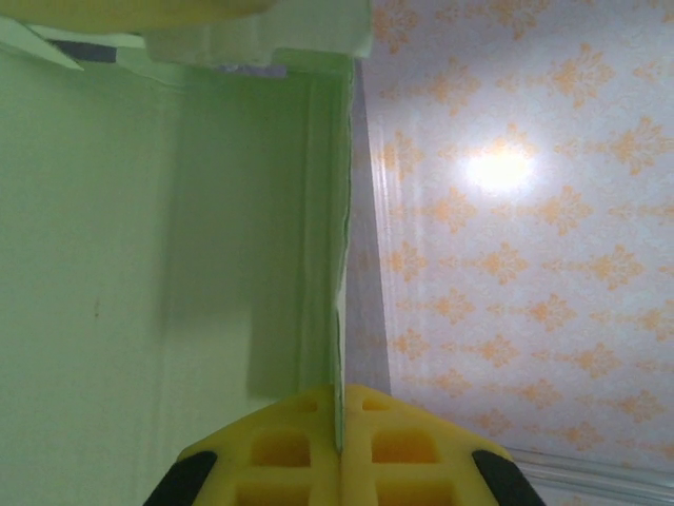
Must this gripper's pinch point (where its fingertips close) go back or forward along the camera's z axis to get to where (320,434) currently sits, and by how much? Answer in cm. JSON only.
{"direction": "back", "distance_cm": 2.3}

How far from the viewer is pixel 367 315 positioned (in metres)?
0.505

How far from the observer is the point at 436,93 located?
448 millimetres

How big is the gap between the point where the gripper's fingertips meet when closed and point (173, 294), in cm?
7.2

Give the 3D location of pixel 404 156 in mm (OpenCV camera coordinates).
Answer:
(76, -111, 490)

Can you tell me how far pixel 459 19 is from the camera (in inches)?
16.15

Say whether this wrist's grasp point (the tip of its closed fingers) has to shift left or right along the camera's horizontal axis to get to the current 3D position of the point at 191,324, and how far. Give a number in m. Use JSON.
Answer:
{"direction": "left", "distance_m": 0.050}

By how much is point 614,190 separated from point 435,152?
19.6 centimetres

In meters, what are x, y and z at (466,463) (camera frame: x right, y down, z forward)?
(0.018, 0.032, 0.060)

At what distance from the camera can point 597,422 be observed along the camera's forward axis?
58.1 cm

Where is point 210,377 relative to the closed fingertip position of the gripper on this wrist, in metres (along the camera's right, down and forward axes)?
(-0.043, 0.006, 0.039)

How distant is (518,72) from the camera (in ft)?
1.367

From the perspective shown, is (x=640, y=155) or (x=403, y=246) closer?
(x=640, y=155)

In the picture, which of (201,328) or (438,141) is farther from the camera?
(438,141)

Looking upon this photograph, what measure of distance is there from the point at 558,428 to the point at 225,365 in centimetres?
63.8

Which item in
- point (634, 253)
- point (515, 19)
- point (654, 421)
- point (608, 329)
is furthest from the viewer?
point (654, 421)

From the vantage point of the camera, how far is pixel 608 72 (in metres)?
0.395

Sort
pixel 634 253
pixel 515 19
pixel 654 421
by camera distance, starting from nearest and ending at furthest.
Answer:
pixel 515 19 → pixel 634 253 → pixel 654 421

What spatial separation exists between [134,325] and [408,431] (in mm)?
99

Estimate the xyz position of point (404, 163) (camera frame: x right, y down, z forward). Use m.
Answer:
(0.076, -0.103, 0.494)

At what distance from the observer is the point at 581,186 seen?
0.448 m

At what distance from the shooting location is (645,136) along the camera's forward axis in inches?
16.15

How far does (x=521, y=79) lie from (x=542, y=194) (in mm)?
128

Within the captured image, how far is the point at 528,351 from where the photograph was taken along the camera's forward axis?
0.565m

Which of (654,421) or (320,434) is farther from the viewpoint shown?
(654,421)

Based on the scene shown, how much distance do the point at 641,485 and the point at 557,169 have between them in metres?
0.480

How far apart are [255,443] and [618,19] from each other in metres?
0.476
